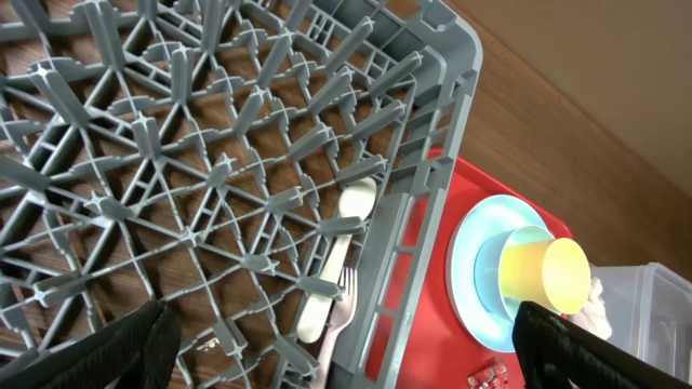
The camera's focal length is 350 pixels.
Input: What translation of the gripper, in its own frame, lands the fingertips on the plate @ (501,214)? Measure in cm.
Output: 19.4 cm right, then 14.2 cm down, then 31.4 cm forward
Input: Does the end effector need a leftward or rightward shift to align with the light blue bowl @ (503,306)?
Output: Right
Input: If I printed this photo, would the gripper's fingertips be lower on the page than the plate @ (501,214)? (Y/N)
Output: Y
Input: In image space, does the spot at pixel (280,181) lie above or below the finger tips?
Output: Above
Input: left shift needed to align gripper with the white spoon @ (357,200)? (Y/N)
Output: N
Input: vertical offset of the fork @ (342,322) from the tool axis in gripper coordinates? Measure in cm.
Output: 16.1 cm down
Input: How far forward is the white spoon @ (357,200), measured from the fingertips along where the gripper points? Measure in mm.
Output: 227 mm
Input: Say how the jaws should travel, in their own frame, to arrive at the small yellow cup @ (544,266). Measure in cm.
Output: 19.4 cm right, then 14.0 cm down, then 20.6 cm forward
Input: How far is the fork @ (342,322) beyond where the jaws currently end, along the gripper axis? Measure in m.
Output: 0.155 m
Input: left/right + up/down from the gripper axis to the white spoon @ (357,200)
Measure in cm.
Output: 1.0 cm right, then 7.9 cm down
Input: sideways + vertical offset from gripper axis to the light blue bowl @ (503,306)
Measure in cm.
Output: 16.9 cm right, then 20.0 cm down
